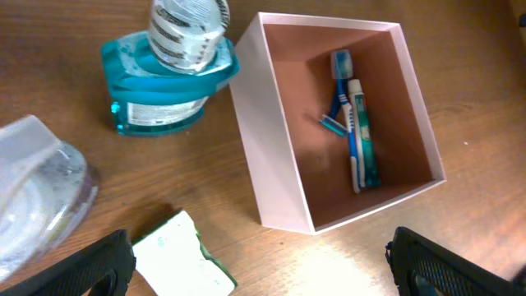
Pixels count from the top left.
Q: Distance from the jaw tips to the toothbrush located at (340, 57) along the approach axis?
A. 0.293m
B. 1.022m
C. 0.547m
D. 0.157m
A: A.
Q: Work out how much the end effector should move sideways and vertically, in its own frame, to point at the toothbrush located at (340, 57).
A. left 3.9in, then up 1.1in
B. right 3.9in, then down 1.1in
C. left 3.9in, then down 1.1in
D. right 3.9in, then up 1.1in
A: D.
